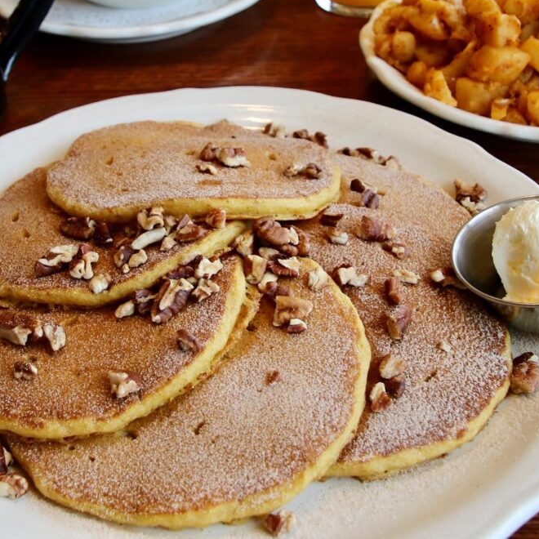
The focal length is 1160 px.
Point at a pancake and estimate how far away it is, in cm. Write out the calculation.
Pixel: (226, 428)
Opposite edges: (69, 505), (367, 353)
Size in the image = √((367 - 69)² + (505 - 353)²) = 335 px
Actual size ≈ 12.0 cm
Distance = focal length × actual size / size in the image = 1160 × 12.0 / 335 = 41.6 cm
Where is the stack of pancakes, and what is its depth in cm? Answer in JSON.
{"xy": [212, 322], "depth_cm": 43.2}
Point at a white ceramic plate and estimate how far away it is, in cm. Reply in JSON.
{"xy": [138, 20], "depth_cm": 66.9}
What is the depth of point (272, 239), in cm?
45.5
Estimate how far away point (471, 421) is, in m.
0.423
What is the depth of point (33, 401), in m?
0.420
